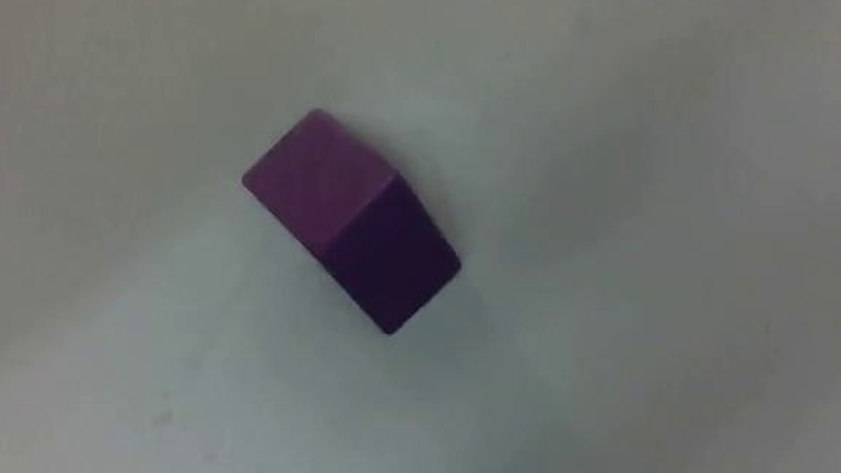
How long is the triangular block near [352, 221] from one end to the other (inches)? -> 2.2in.
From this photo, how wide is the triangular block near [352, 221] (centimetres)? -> 2.8cm.
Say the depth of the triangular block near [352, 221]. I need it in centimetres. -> 20.5cm.
